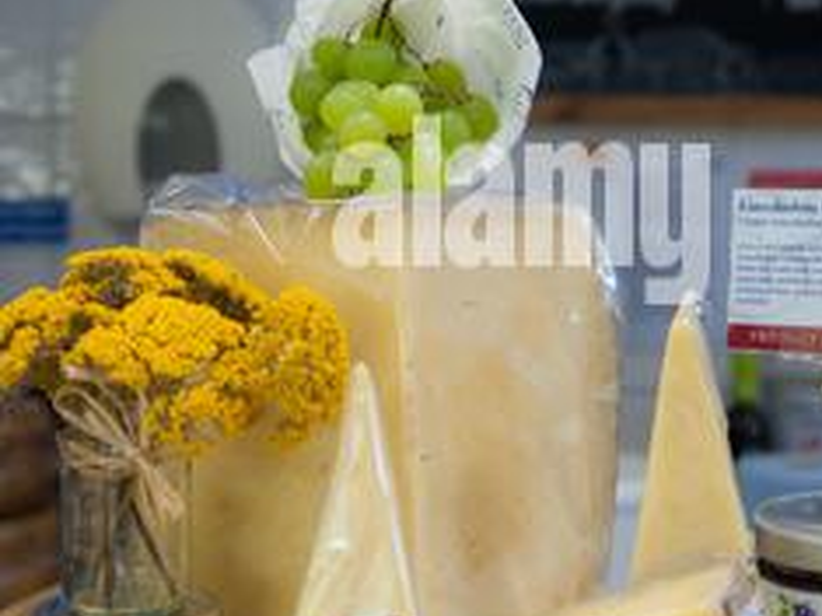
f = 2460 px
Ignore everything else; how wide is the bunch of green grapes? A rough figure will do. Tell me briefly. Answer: Maybe 82 millimeters.
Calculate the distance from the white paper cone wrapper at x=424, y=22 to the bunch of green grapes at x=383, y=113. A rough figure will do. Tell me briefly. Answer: About 45 millimeters apart.
